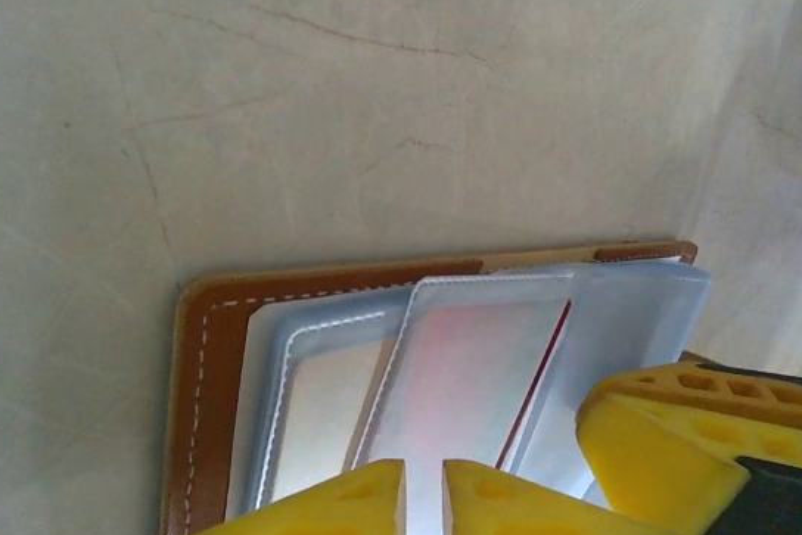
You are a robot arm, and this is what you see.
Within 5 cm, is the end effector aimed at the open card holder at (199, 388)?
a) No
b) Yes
b
